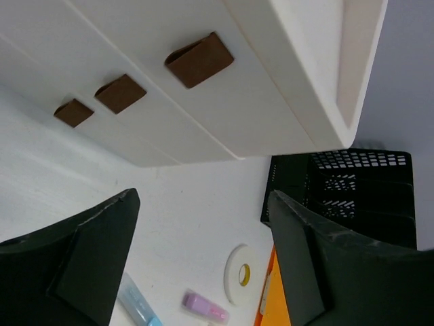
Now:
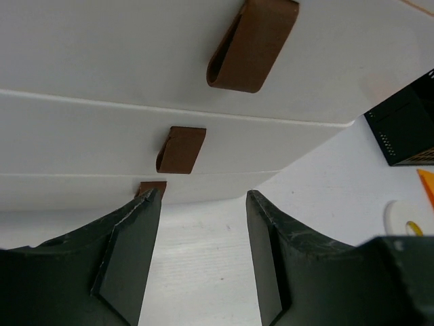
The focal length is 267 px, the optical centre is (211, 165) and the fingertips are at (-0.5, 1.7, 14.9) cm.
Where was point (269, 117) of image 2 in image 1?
[189, 115]
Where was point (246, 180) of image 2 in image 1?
[152, 154]
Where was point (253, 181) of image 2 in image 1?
[157, 159]
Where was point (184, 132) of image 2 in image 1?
[130, 83]
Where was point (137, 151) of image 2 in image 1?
[90, 75]
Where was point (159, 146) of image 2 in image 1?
[107, 80]
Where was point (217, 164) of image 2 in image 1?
[139, 125]
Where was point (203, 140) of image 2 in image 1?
[139, 98]
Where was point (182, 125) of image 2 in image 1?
[132, 78]
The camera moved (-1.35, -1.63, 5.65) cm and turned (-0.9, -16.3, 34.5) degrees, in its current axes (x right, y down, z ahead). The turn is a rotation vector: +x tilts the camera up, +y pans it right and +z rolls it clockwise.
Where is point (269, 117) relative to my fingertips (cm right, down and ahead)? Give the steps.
Same point in image 1: (189, 115)
Lens distortion: small
Corrected for the turn = (189, 115) rotated by (0.9, 16.3, -34.5) degrees = (235, 110)
Disparity in x = 235 − 269 = -34 px
Pixels from centre = 235 − 211 = 24 px
Depth = (focal length × move right − pixels from centre × move ahead) / disparity = (267 × (-1.35) − 24 × 5.65) / (-34) = (-360.45 − 135.6) / (-34) = -496.05 / (-34) = 14.6 cm
Right of the camera = (x − centre x) × depth / focal length = (269 − 211) × 14.6 / 267 = 3.2 cm
Down from the camera = (y − centre y) × depth / focal length = (117 − 165) × 14.6 / 267 = -2.6 cm
Offset = (right, down, depth) − fingertips = (3.2, -2.6, 14.6) − (-0.5, 1.7, 14.9) = (3.7, -4.3, -0.3) cm
Would the fingertips close on that exact spot? no
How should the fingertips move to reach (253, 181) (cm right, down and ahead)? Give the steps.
Same point in image 1: (157, 159)
Lens distortion: small
Corrected for the turn = (157, 159) rotated by (0.9, 16.3, -34.5) degrees = (234, 164)
Disparity in x = 234 − 253 = -19 px
Pixels from centre = 234 − 211 = 23 px
Depth = (focal length × move right − pixels from centre × move ahead) / disparity = (267 × (-1.35) − 23 × 5.65) / (-19) = (-360.45 − 129.95) / (-19) = -490.4 / (-19) = 25.8 cm
Right of the camera = (x − centre x) × depth / focal length = (253 − 211) × 25.8 / 267 = 4.1 cm
Down from the camera = (y − centre y) × depth / focal length = (181 − 165) × 25.8 / 267 = 1.5 cm
Offset = (right, down, depth) − fingertips = (4.1, 1.5, 25.8) − (-0.5, 1.7, 14.9) = (4.6, -0.2, 10.9) cm
Would the fingertips close on that exact spot? no
